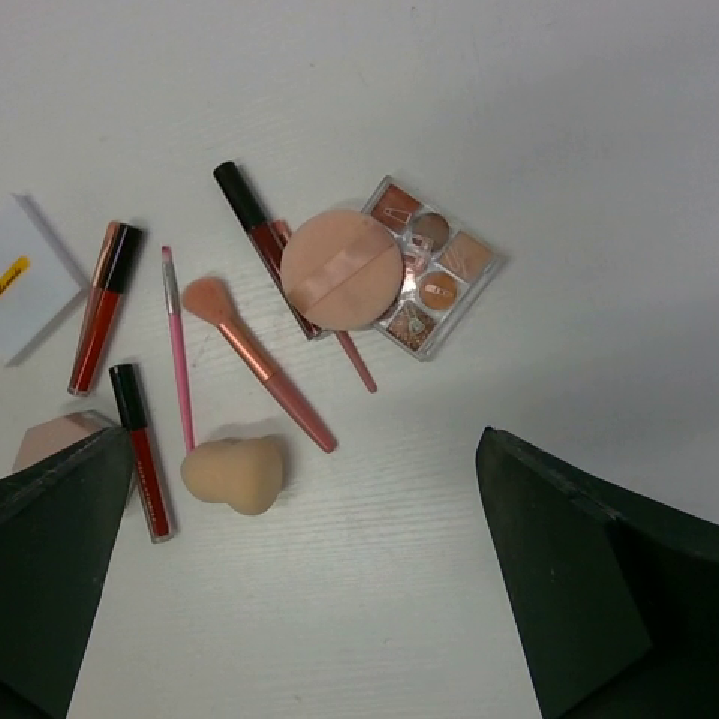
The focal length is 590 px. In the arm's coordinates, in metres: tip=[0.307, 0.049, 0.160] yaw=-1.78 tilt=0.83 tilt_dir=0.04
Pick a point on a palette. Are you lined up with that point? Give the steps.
Palette: at (450, 265)
Where the gripper would land if lowered straight down: (387, 381)
Error right in the picture ≈ 0.031 m
Error up in the picture ≈ 0.057 m
Picture right, in the arm's axes = (cos(yaw), sin(yaw)) = (cos(-1.78), sin(-1.78)) = (-0.208, -0.978)
Picture up, in the arm's axes = (-sin(yaw), cos(yaw)) = (0.978, -0.208)
Move = error right × picture right + error up × picture up = 0.031 × (-0.208, -0.978) + 0.057 × (0.978, -0.208) = (0.049, -0.042) m
New position = tip + move = (0.307, 0.049) + (0.049, -0.042) = (0.356, 0.007) m
Length of the move = √(0.049² + (-0.042)²) = 0.065 m
Lined up (within 0.02 m)? 0.065 ≥ 0.02, so no
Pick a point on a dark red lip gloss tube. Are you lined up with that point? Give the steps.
Dark red lip gloss tube: at (123, 378)
Where the gripper would land if lowered straight down: (387, 381)
Error right in the picture ≈ -0.146 m
Error up in the picture ≈ 0.001 m
Picture right, in the arm's axes = (cos(yaw), sin(yaw)) = (cos(-1.78), sin(-1.78)) = (-0.208, -0.978)
Picture up, in the arm's axes = (-sin(yaw), cos(yaw)) = (0.978, -0.208)
Move = error right × picture right + error up × picture up = -0.146 × (-0.208, -0.978) + 0.001 × (0.978, -0.208) = (0.031, 0.143) m
New position = tip + move = (0.307, 0.049) + (0.031, 0.143) = (0.338, 0.192) m
Length of the move = √(0.031² + 0.143²) = 0.146 m
Lined up (within 0.02 m)? 0.146 ≥ 0.02, so no
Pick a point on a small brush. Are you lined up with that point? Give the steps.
Small brush: at (207, 298)
Where the gripper would land if lowered straight down: (387, 381)
Error right in the picture ≈ -0.095 m
Error up in the picture ≈ 0.043 m
Picture right, in the arm's axes = (cos(yaw), sin(yaw)) = (cos(-1.78), sin(-1.78)) = (-0.208, -0.978)
Picture up, in the arm's axes = (-sin(yaw), cos(yaw)) = (0.978, -0.208)
Move = error right × picture right + error up × picture up = -0.095 × (-0.208, -0.978) + 0.043 × (0.978, -0.208) = (0.062, 0.084) m
New position = tip + move = (0.307, 0.049) + (0.062, 0.084) = (0.369, 0.133) m
Length of the move = √(0.062² + 0.084²) = 0.104 m
Lined up (within 0.02 m)? 0.104 ≥ 0.02, so no
